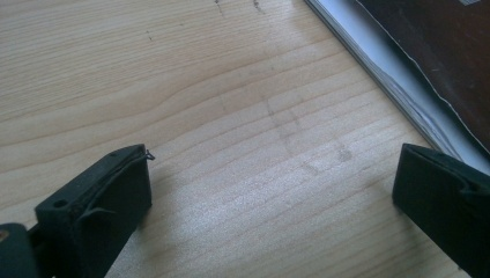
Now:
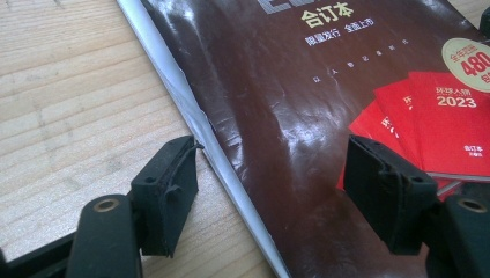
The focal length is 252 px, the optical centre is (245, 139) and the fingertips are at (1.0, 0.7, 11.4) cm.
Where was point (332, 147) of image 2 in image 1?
out of view
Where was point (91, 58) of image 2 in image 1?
[298, 54]
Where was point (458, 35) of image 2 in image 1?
out of view
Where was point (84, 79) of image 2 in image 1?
[297, 73]
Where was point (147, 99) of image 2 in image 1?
[358, 91]
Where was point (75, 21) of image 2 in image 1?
[276, 23]
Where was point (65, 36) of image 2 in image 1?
[271, 36]
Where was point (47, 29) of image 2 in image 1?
[256, 31]
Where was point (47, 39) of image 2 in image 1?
[258, 39]
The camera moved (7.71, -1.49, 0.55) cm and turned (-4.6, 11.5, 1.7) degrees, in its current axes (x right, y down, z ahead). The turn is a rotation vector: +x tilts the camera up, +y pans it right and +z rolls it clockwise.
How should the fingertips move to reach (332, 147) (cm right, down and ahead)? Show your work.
Same point in image 1: out of view, so can't triangulate
Depth ≈ 10.6 cm
Right of the camera = (x - centre x) * depth / focal length = (332 - 245) * 10.6 / 252 = 3.7 cm
Down from the camera = (y - centre y) * depth / focal length = (147 - 139) * 10.6 / 252 = 0.3 cm
Offset = (right, down, depth) - fingertips = (3.7, 0.3, 10.6) - (1.0, 0.7, 11.4) = (2.7, -0.4, -0.8) cm
If I closed now, would that point be between the fingertips? maybe
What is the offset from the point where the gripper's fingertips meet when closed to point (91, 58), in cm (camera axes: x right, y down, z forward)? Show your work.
Same point in image 1: (298, 54)
Lens distortion: small
With the camera's turn undone = (298, 54) rotated by (4.6, -11.5, -1.7) degrees = (245, 32)
Disparity in x = 245 - 91 = 154 px
Pixels from centre = 245 - 245 = 0 px
Depth = (focal length * move right - pixels from centre * move ahead) / disparity = (252 * 7.71 - 0 * 0.55) / 154 = (1942.92 - 0) / 154 = 1942.92 / 154 = 12.6 cm
Right of the camera = (x - centre x) * depth / focal length = (91 - 245) * 12.6 / 252 = -7.7 cm
Down from the camera = (y - centre y) * depth / focal length = (58 - 139) * 12.6 / 252 = -4.0 cm
Offset = (right, down, depth) - fingertips = (-7.7, -4.0, 12.6) - (1.0, 0.7, 11.4) = (-8.7, -4.7, 1.2) cm
If I closed now, would that point be between the fingertips? no
